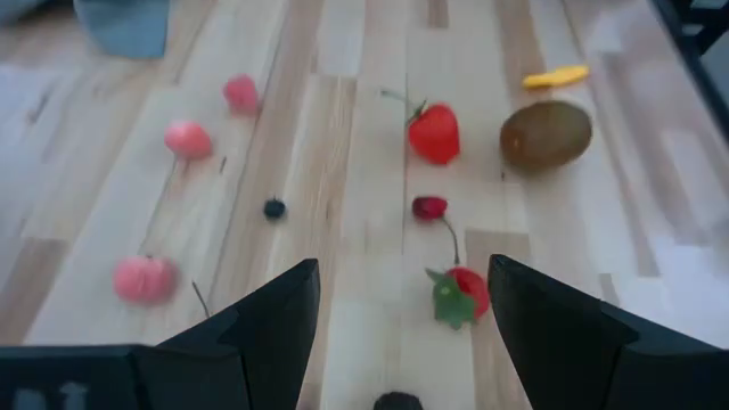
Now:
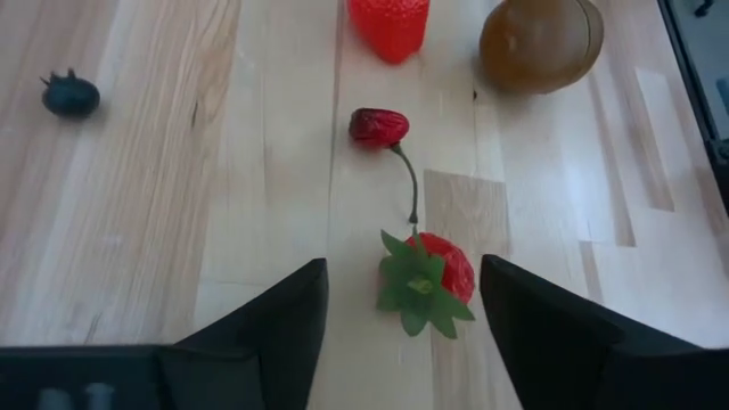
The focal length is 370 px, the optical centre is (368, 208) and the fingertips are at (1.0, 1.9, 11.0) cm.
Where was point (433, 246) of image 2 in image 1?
[462, 274]
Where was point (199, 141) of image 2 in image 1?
[330, 225]
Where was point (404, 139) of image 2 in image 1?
[448, 212]
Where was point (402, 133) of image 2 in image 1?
[443, 209]
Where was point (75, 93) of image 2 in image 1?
[276, 207]
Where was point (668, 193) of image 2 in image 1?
[700, 232]
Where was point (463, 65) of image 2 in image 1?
[492, 158]
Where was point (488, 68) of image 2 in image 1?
[508, 159]
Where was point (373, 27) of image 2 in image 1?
[424, 146]
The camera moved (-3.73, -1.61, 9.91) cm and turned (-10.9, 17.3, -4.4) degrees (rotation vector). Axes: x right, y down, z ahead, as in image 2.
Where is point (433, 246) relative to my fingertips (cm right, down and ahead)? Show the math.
Same point in image 1: (462, 274)
Lens distortion: small
With the camera's turn undone = (462, 274) rotated by (10.9, -17.3, 4.4) degrees = (345, 204)
Parallax in x = 345 − 433 = -88 px
Pixels from centre = 345 − 368 = -23 px
Depth = (focal length × move right − pixels from centre × move ahead) ÷ parallax = (370 × (-3.73) − (-23) × 9.91) ÷ (-88) = (-1380.1 − (-227.93)) ÷ (-88) = -1152.17 ÷ (-88) = 13.1 cm
Right of the camera = (x − centre x) × depth ÷ focal length = (433 − 368) × 13.1 ÷ 370 = 2.3 cm
Down from the camera = (y − centre y) × depth ÷ focal length = (246 − 208) × 13.1 ÷ 370 = 1.3 cm
Offset = (right, down, depth) − fingertips = (2.3, 1.3, 13.1) − (1.0, 1.9, 11.0) = (1.3, -0.6, 2.1) cm
Is that point where the fingertips would close? no
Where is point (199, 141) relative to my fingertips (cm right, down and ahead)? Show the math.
Same point in image 1: (330, 225)
Lens distortion: small, but the shift is too small to rely on once the turn is undone
Estimated depth ≈ 13.9 cm
Right of the camera = (x − centre x) × depth ÷ focal length = (199 − 368) × 13.9 ÷ 370 = -6.3 cm
Down from the camera = (y − centre y) × depth ÷ focal length = (141 − 208) × 13.9 ÷ 370 = -2.5 cm
Offset = (right, down, depth) − fingertips = (-6.3, -2.5, 13.9) − (1.0, 1.9, 11.0) = (-7.3, -4.4, 2.9) cm
Is that point where the fingertips would close? no
